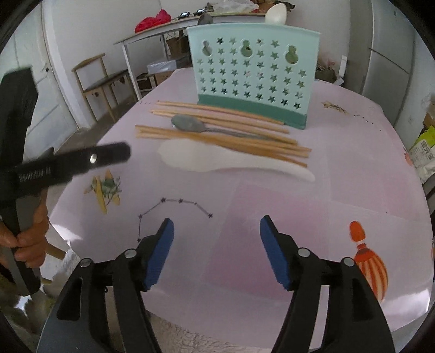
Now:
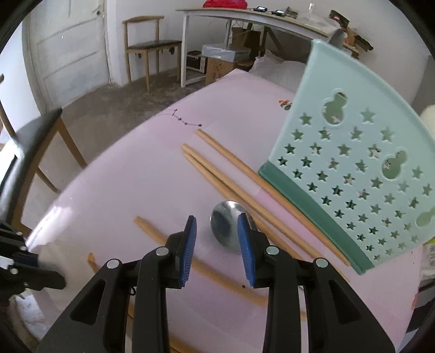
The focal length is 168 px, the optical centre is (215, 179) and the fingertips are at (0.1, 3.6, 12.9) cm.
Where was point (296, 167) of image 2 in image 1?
[221, 88]
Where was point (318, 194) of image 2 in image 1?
[240, 94]
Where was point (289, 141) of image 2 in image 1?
[201, 76]
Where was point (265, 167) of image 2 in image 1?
[200, 99]
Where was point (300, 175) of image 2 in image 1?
[226, 91]
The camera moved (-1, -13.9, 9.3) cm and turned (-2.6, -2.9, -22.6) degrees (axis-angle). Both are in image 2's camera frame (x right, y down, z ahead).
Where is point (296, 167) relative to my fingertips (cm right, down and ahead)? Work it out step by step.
Match in image 1: (221, 88)
Lens distortion: too large to triangulate
Estimated depth ≈ 14.2 cm
Right of the camera ≈ 7.5 cm
Down from the camera ≈ -1.1 cm
From the fingertips = (right, down, depth) - fingertips = (7.5, -1.1, 14.2) - (0.1, 3.6, 12.9) = (7.4, -4.7, 1.3) cm
Between the fingers? no
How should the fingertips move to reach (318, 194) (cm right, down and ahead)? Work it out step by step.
Match in image 1: (240, 94)
Lens distortion: too large to triangulate
Estimated depth ≈ 13.5 cm
Right of the camera ≈ 9.6 cm
Down from the camera ≈ 1.4 cm
From the fingertips = (right, down, depth) - fingertips = (9.6, 1.4, 13.5) - (0.1, 3.6, 12.9) = (9.5, -2.2, 0.6) cm
Between the fingers? no
